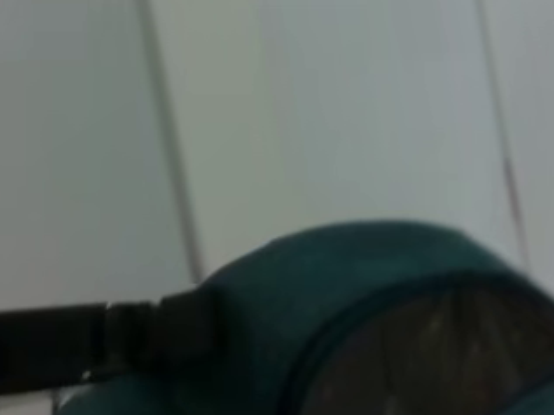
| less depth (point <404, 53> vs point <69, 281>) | Point <404, 53> |
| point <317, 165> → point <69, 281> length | 21.2 inches |
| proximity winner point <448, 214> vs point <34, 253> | Point <448, 214> |
